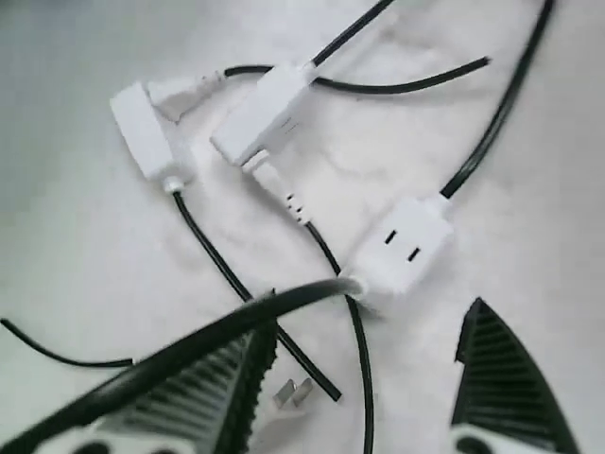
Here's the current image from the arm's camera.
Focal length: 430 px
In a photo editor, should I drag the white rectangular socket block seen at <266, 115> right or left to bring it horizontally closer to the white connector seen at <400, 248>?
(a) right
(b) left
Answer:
a
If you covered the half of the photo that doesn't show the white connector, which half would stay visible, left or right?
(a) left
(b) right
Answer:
b
